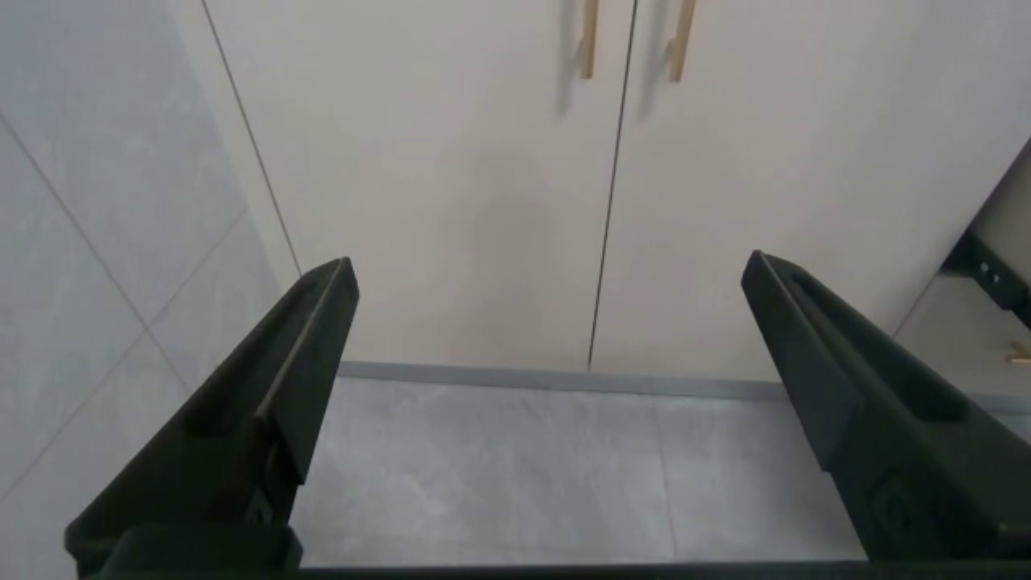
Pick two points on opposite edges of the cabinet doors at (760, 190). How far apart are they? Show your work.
Physical size ≈ 42.1 cm
Endpoints: (616, 190), (991, 190)
Size in the image = 991 - 616 = 375 px
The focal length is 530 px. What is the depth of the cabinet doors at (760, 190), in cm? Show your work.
Distance = focal length * physical size / size in the image = 530 * 42.1 / 375 = 59.5 cm
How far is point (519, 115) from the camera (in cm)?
55.3
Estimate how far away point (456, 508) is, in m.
0.810
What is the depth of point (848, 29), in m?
0.476
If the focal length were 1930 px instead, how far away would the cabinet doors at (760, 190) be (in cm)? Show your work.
Distance = focal length * physical size / size in the image = 1930 * 42.1 / 375 = 216.7 cm
